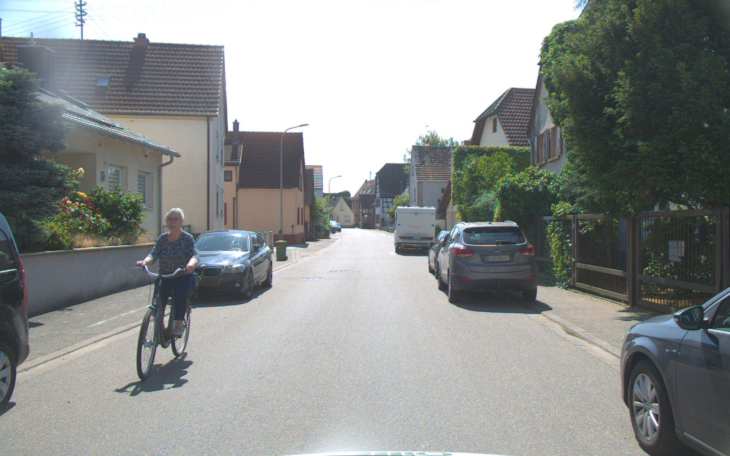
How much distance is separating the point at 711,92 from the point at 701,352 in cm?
634

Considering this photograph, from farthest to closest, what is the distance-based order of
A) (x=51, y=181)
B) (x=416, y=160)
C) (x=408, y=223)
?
(x=416, y=160), (x=408, y=223), (x=51, y=181)

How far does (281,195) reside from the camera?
140ft

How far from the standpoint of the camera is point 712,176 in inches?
361

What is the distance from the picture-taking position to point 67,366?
7.28m

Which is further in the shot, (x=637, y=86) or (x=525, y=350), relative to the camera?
(x=637, y=86)

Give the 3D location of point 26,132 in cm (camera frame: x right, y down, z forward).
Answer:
(-573, -145, 1020)

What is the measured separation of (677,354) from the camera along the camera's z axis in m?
3.95

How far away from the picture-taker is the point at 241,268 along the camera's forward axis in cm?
1360

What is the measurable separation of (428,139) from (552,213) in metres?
57.0

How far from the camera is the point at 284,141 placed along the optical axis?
51.9 metres

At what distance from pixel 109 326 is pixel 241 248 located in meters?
5.11

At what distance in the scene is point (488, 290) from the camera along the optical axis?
40.6ft

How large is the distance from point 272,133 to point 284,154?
252cm

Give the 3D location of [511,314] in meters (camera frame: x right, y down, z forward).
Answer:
(2.54, 1.56, 11.12)

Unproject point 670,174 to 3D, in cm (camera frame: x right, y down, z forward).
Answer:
(464, -73, 951)

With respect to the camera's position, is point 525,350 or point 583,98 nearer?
point 525,350

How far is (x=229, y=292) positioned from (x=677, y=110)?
928 cm

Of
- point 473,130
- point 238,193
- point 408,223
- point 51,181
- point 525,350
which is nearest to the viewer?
point 525,350

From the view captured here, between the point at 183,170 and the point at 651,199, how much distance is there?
76.1 feet

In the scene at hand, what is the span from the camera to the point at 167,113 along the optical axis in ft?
95.3

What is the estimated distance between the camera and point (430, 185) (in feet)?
216

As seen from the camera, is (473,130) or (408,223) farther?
(473,130)
